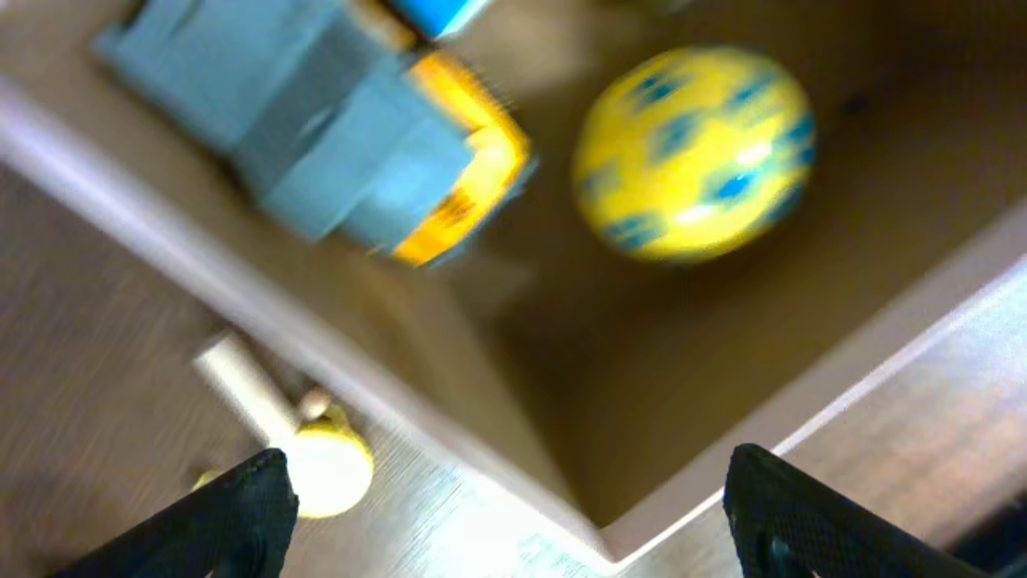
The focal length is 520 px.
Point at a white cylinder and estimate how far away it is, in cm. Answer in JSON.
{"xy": [227, 363], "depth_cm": 20.8}
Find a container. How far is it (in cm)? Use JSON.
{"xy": [568, 363], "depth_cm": 22.8}
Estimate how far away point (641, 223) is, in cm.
15.5
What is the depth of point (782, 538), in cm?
7.8
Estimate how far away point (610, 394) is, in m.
0.194
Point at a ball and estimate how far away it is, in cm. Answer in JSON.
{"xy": [694, 154], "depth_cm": 14.3}
